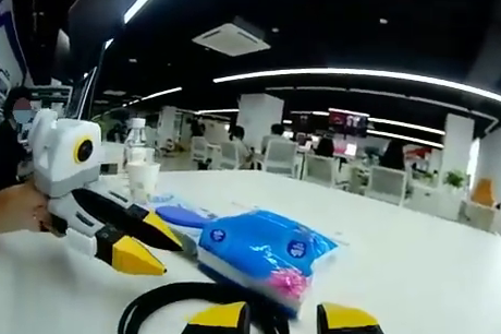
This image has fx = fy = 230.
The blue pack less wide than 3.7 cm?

No

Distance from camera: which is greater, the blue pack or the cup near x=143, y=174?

The cup

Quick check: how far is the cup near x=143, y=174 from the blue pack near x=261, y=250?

Approximately 33.5 cm

